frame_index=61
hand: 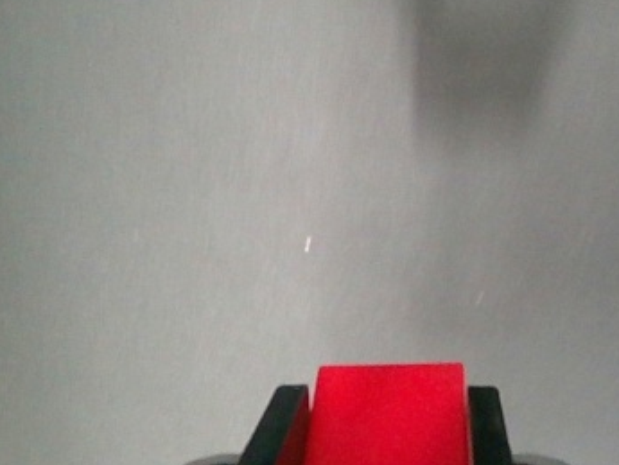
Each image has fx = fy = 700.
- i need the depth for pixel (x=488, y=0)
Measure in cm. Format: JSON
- {"estimate_cm": 20.2}
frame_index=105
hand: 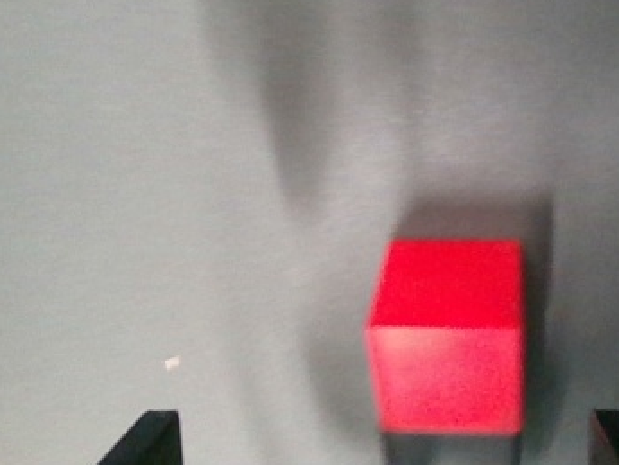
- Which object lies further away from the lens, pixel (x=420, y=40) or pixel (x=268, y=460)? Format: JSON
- {"estimate": "pixel (x=268, y=460)"}
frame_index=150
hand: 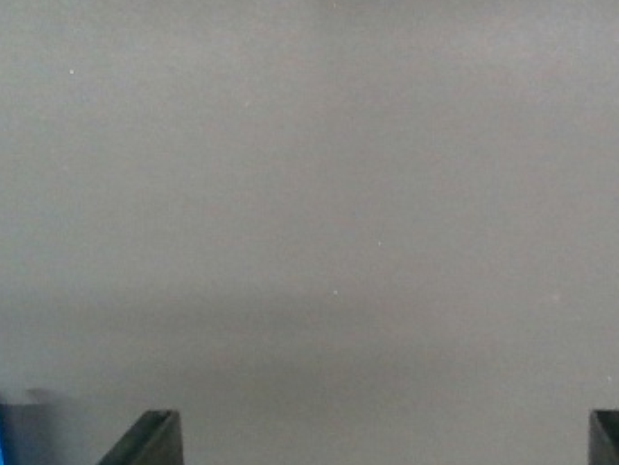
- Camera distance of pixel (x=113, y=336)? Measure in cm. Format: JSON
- {"estimate_cm": 65.7}
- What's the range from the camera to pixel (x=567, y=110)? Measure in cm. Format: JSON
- {"estimate_cm": 54.8}
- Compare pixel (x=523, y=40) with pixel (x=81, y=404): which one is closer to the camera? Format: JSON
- {"estimate": "pixel (x=523, y=40)"}
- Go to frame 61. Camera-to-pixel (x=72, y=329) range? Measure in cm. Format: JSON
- {"estimate_cm": 29.1}
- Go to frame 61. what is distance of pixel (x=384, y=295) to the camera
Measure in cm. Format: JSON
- {"estimate_cm": 26.5}
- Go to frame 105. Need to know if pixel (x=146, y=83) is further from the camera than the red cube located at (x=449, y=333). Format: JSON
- {"estimate": true}
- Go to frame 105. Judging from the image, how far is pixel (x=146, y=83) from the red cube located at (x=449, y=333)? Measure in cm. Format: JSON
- {"estimate_cm": 9.6}
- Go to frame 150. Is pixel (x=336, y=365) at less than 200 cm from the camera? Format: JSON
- {"estimate": true}
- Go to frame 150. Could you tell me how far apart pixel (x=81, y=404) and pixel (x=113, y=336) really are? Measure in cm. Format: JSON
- {"estimate_cm": 7.3}
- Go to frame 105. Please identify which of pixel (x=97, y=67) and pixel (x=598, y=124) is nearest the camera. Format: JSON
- {"estimate": "pixel (x=598, y=124)"}
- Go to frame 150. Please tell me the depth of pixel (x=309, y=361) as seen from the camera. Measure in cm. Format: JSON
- {"estimate_cm": 62.7}
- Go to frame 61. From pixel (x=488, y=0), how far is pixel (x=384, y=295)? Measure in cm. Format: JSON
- {"estimate_cm": 11.6}
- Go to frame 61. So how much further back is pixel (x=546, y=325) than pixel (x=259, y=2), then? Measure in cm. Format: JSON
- {"estimate_cm": 5.2}
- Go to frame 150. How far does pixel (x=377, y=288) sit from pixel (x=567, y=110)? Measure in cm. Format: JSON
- {"estimate_cm": 22.1}
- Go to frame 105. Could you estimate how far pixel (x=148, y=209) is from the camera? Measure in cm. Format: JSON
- {"estimate_cm": 19.9}
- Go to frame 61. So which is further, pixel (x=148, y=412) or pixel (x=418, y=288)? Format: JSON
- {"estimate": "pixel (x=148, y=412)"}
